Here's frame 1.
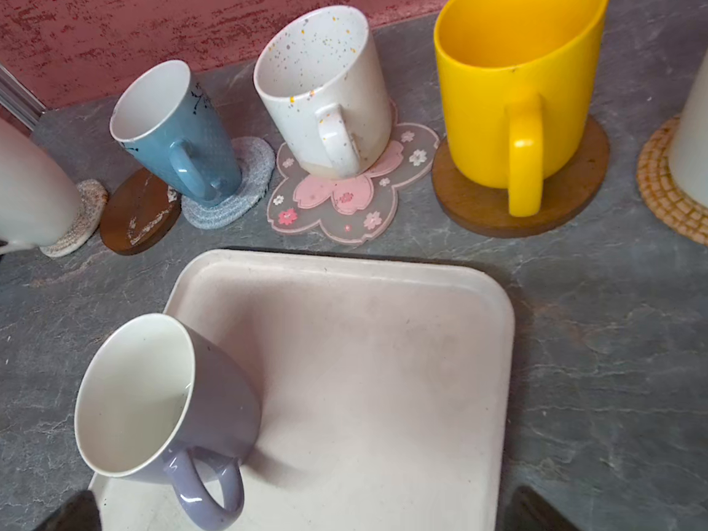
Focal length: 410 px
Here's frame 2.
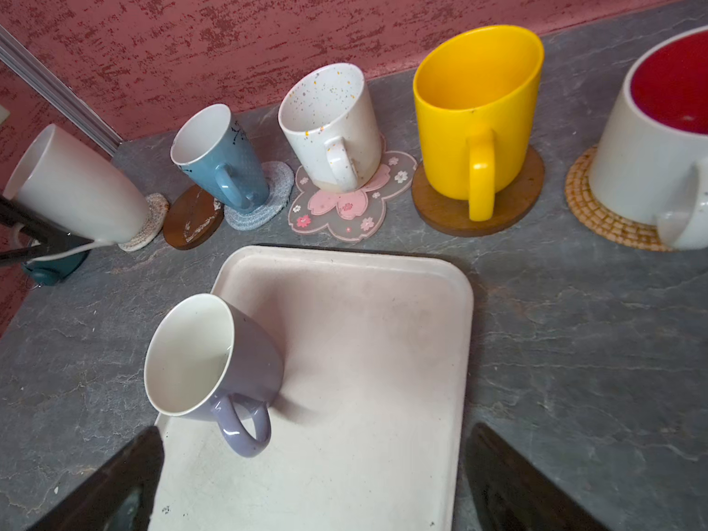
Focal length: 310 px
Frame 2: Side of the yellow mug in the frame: right.
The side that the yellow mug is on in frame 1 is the right.
